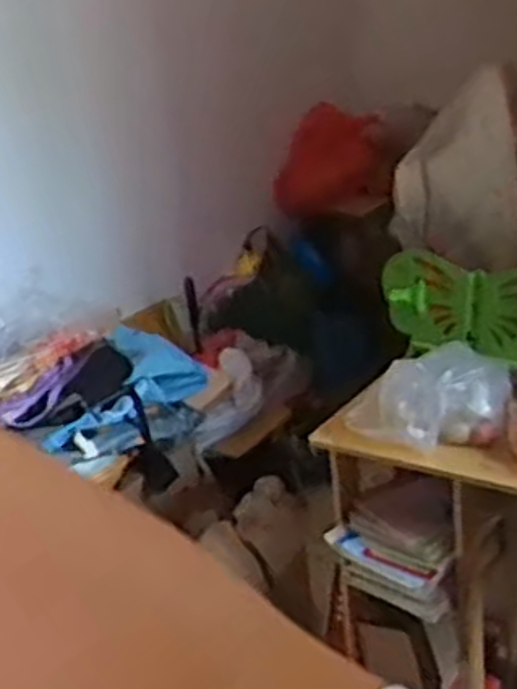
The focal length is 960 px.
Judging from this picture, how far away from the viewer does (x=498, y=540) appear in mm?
1972

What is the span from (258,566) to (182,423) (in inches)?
16.87

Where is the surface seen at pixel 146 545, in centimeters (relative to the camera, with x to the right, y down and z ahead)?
(-3.1, 5.6, 27.1)

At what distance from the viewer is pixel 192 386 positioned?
7.882 feet

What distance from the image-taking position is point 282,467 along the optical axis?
293.0 centimetres

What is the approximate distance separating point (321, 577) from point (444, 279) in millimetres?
729

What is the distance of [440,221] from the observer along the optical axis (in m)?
2.351

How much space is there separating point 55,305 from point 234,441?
0.760 metres

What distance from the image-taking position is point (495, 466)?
1.643 metres

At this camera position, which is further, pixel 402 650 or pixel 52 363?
pixel 52 363

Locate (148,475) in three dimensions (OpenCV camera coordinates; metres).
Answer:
(-0.264, 0.313, 2.301)

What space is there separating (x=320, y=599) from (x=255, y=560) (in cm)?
17.5

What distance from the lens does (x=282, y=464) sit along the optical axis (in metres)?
2.940

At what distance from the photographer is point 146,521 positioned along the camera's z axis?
0.908 feet

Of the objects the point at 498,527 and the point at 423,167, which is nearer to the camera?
the point at 498,527

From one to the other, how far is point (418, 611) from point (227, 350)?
4.078 ft

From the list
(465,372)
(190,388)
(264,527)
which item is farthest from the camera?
(190,388)

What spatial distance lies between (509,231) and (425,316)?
324 mm

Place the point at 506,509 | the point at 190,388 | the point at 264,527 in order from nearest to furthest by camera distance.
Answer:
the point at 506,509 < the point at 264,527 < the point at 190,388

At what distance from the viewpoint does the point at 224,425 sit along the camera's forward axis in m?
2.827

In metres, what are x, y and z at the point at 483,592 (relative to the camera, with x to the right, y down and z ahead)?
(0.442, 0.489, 1.964)

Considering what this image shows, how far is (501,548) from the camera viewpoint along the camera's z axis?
198.2 cm
